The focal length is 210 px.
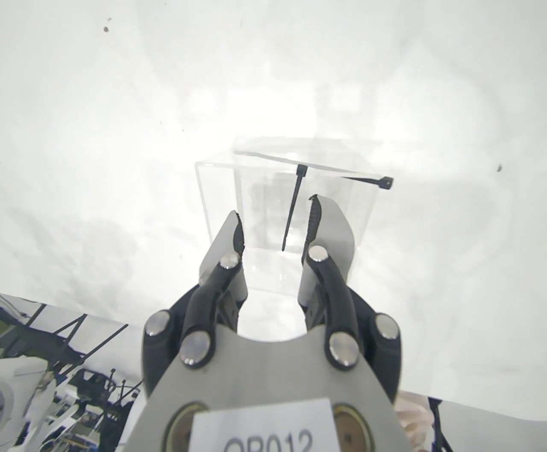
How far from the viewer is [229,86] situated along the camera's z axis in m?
0.12

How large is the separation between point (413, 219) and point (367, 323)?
0.10 meters

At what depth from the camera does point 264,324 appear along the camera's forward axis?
0.780 ft

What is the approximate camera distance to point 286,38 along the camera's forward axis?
0.10m

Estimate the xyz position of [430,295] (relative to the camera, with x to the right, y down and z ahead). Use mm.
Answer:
(133, 68, 167)

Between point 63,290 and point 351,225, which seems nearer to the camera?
point 351,225

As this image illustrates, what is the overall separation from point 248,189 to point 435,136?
4.75 inches

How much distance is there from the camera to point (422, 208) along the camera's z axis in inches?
5.16

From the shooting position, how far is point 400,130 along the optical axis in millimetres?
111

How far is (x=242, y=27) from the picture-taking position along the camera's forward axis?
100mm

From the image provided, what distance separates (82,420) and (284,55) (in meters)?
5.59

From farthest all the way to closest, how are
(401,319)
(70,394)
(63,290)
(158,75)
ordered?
(70,394) > (63,290) > (401,319) > (158,75)

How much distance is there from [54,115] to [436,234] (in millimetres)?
305

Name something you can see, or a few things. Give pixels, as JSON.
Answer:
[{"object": "clear box", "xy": [222, 201]}, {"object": "black zip tie", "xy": [292, 205]}]

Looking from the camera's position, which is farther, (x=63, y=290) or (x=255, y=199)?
(x=63, y=290)

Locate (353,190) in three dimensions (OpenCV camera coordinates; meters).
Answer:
(0.053, -0.018, 0.134)

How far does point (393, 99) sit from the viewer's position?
104 mm

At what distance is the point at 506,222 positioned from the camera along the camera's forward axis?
125mm
